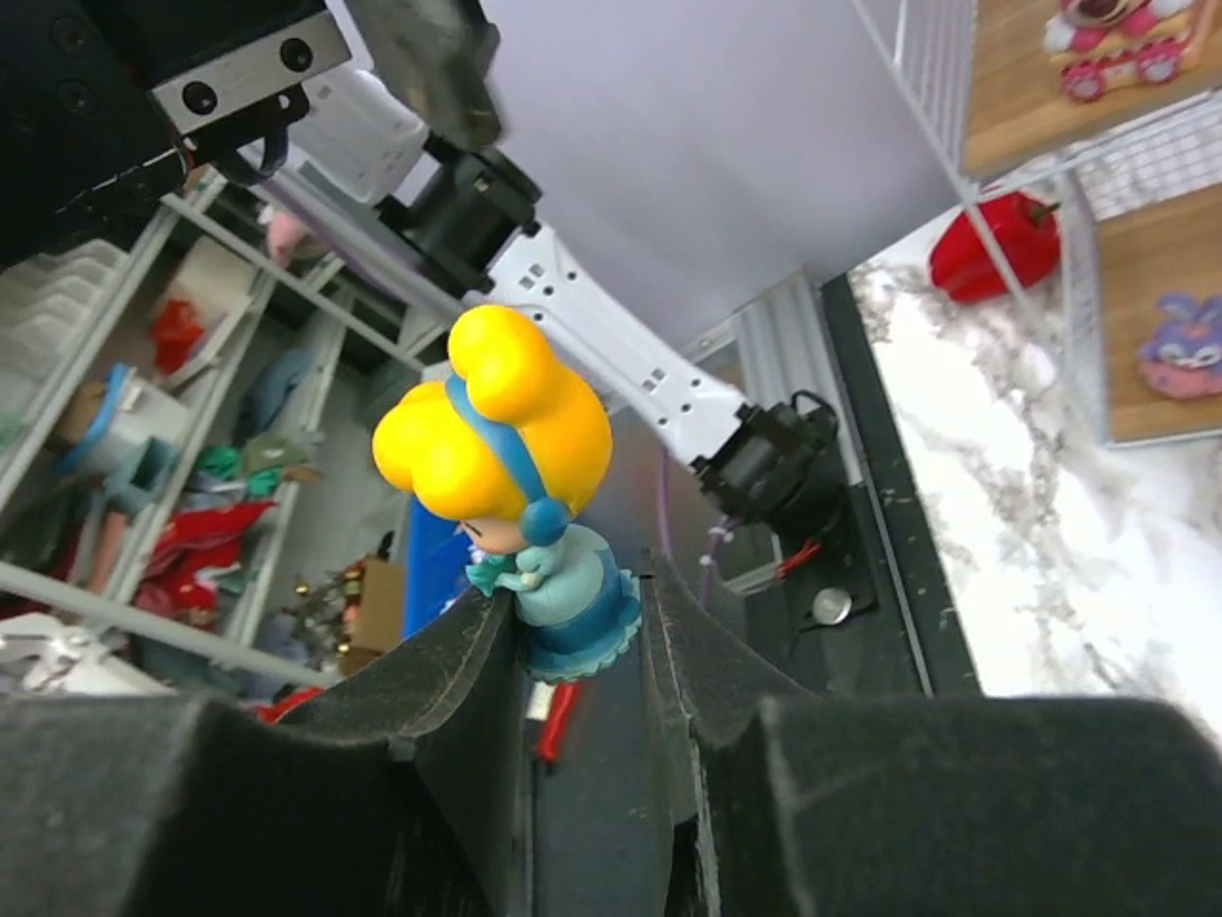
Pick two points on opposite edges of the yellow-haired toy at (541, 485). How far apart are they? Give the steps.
Actual size: about 2.7 cm
Opposite edges: (471, 538), (610, 434)
Size in pixels = sqrt((610 - 471)^2 + (538 - 434)^2) = 174 px
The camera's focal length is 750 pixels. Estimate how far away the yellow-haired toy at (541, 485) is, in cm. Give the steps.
Distance from the camera = focal length * actual size / size in pixels = 750 * 2.7 / 174 = 11.6 cm
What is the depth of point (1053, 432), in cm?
52.3
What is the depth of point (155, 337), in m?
2.273
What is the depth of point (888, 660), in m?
0.527
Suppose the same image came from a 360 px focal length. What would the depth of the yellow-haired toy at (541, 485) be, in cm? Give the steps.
Distance from the camera = focal length * actual size / size in pixels = 360 * 2.7 / 174 = 5.6 cm
